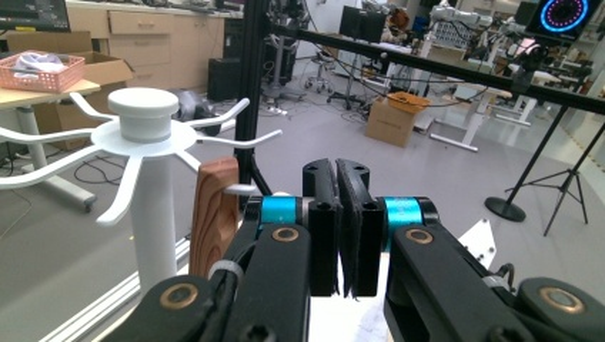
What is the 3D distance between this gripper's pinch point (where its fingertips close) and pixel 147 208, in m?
0.08

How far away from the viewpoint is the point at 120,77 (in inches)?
83.61

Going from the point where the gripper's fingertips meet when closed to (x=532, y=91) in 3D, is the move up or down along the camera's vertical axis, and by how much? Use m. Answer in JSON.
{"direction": "up", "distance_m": 0.250}

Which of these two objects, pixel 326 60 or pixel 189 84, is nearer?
pixel 189 84

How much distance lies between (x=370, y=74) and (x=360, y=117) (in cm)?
140.4

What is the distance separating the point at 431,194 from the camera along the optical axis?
7.517 ft

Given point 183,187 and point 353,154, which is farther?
point 353,154

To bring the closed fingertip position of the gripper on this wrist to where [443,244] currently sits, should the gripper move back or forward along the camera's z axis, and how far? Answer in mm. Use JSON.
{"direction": "back", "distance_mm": 47}

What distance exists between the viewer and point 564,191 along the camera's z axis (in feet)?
7.00

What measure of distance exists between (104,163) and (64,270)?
89.0 cm

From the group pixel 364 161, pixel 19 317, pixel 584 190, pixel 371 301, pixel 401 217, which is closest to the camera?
pixel 401 217

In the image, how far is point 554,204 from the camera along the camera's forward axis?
2.48 m

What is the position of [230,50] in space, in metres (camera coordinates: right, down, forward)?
(-0.828, -1.375, 3.540)

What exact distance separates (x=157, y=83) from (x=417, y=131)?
107.62 inches

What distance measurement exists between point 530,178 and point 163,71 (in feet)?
11.56

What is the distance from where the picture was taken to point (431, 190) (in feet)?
7.71

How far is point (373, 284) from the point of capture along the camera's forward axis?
85mm

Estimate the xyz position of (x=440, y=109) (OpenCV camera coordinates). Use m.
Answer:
(1.957, -0.875, 4.396)

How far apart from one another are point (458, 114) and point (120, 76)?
4089mm

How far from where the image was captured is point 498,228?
203.3 centimetres

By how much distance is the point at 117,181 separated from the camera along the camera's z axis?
181.8 centimetres

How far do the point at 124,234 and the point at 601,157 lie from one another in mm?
5072

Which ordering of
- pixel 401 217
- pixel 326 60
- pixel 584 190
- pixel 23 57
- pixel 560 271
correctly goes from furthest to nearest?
pixel 326 60 > pixel 584 190 > pixel 560 271 > pixel 23 57 > pixel 401 217

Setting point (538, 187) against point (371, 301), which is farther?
point (538, 187)

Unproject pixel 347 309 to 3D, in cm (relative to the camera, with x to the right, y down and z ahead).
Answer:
(8.1, 25.4, 56.0)

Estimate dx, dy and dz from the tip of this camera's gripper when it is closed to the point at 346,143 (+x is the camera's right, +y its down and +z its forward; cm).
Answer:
(39.4, -26.2, 278.6)

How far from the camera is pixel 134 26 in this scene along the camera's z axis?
2.44 m
